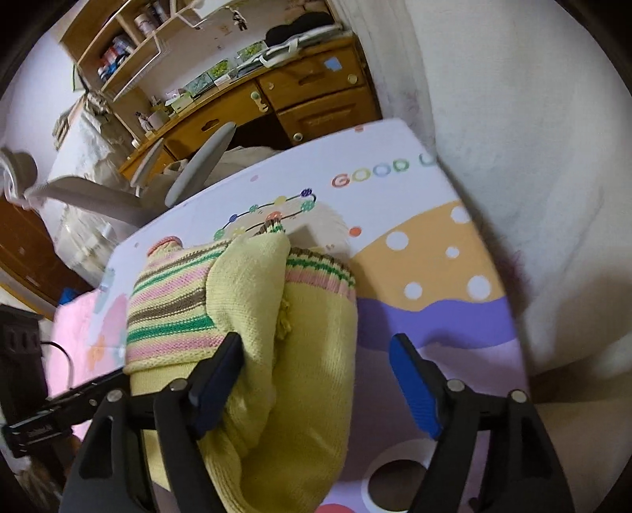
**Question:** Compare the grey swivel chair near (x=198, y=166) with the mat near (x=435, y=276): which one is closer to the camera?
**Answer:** mat

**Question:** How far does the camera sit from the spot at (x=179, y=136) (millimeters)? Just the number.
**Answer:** 762

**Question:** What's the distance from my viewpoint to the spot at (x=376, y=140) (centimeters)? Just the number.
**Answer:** 25

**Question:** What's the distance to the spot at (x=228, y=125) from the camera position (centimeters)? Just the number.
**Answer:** 43

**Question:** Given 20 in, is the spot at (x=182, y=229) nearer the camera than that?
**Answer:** yes

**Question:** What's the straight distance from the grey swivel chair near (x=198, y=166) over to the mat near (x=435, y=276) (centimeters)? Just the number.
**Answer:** 47

